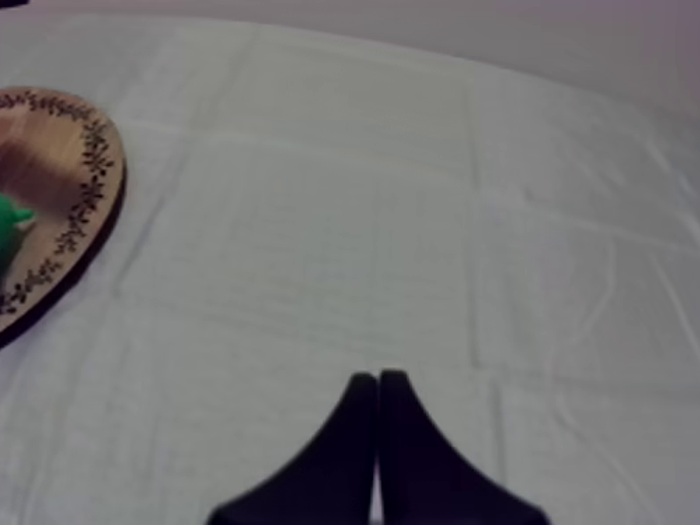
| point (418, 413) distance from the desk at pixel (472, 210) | 34.2 centimetres |
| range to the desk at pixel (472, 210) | 41.4 centimetres |
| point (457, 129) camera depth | 49.3 centimetres |
